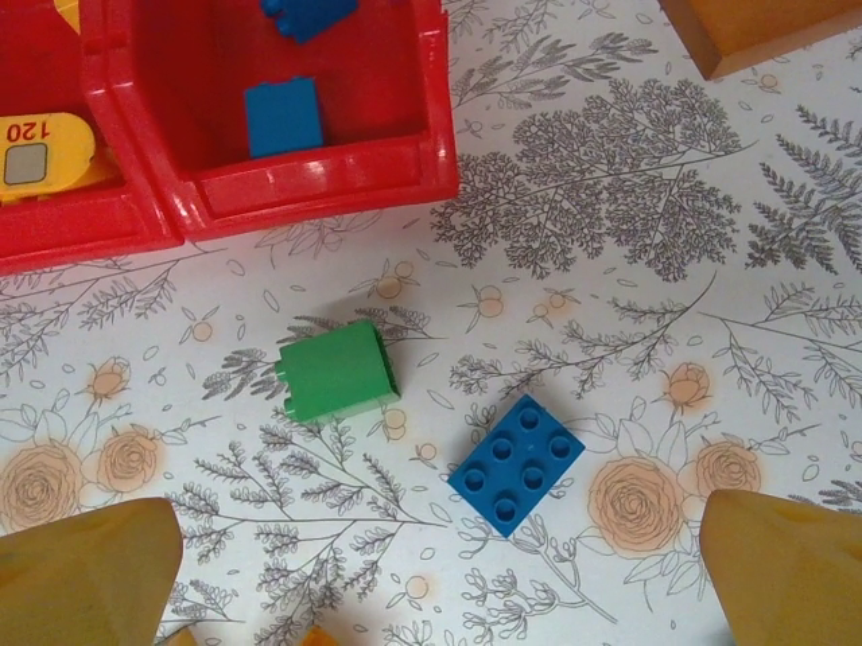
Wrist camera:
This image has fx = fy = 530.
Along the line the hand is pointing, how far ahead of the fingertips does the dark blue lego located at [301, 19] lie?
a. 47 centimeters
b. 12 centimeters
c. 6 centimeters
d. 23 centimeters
d. 23 centimeters
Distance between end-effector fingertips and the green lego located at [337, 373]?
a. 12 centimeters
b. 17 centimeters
a. 12 centimeters
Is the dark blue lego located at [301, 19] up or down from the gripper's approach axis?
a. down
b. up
b. up
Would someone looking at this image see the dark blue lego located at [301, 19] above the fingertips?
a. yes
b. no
a. yes
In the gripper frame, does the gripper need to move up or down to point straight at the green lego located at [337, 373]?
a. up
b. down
b. down
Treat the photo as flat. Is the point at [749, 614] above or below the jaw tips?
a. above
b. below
b. below
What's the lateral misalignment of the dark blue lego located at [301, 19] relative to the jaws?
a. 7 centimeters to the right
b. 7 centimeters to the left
b. 7 centimeters to the left
